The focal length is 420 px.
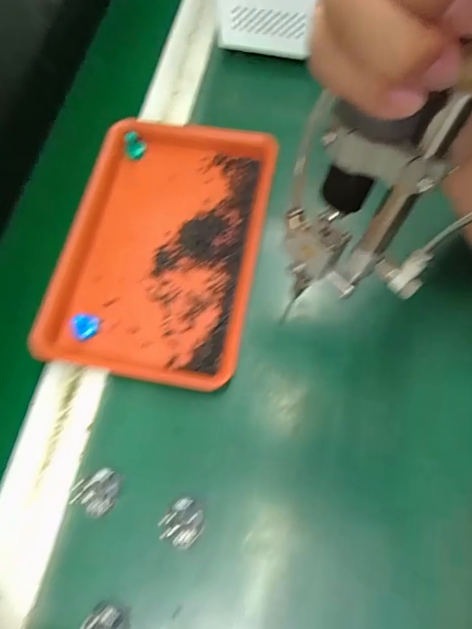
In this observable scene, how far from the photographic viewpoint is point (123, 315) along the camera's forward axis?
0.346 metres

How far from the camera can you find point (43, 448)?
12.22 inches

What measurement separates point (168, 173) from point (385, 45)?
0.294 meters

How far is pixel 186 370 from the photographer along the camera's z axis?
0.324 metres

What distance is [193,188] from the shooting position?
392 mm

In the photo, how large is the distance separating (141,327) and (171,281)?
0.153ft

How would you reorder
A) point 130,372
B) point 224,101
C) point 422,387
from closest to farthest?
1. point 130,372
2. point 422,387
3. point 224,101

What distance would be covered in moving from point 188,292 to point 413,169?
0.220 meters

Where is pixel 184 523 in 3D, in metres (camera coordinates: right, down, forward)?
(-0.035, 0.141, 0.284)

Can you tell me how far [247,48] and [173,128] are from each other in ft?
0.428

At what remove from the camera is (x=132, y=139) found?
39.5 cm

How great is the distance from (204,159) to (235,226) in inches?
3.05

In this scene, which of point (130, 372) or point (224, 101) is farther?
point (224, 101)

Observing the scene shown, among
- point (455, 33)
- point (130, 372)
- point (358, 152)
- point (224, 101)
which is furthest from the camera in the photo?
point (224, 101)

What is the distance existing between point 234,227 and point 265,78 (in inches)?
7.08

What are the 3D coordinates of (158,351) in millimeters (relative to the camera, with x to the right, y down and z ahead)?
(-62, 29, 334)

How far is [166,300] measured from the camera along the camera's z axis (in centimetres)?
34.8

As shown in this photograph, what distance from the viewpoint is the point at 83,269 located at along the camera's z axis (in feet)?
1.200

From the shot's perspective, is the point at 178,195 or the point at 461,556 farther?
the point at 178,195

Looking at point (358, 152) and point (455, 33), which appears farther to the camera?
point (358, 152)

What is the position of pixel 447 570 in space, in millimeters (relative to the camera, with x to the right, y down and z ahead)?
(150, 182, 298)

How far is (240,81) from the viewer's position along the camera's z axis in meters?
0.435

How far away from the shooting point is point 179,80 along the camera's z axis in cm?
46.0
